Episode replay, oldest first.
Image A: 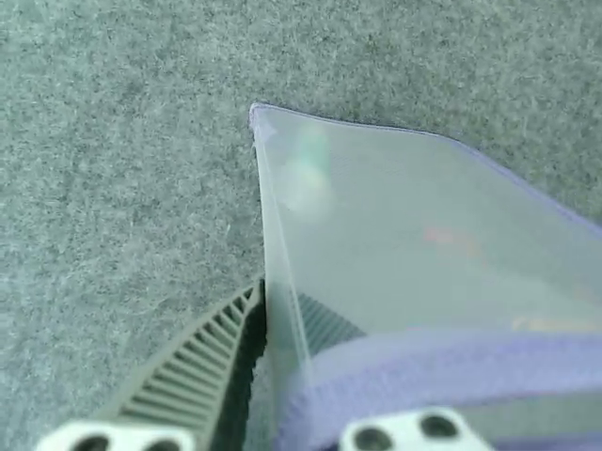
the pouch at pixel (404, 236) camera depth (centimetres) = 20.6
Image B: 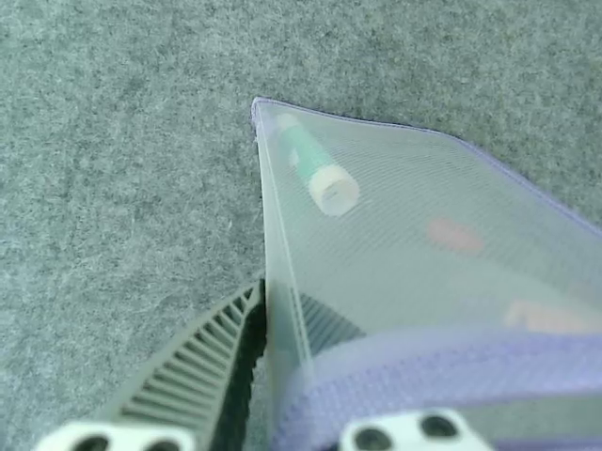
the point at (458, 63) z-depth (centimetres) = 24.9
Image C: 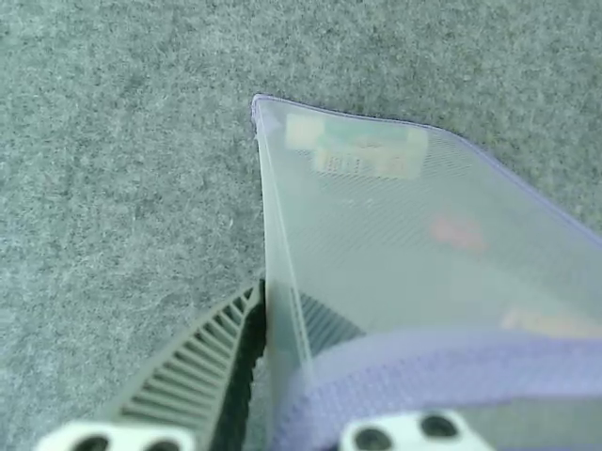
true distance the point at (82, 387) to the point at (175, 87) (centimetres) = 15.8
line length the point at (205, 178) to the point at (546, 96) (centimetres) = 20.7
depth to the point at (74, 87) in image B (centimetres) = 20.7
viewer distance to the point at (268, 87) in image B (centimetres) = 22.7
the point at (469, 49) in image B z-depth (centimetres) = 24.9
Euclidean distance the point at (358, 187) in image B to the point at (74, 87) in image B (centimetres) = 14.5
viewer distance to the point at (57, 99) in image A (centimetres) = 20.8
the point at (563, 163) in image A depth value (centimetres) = 26.8
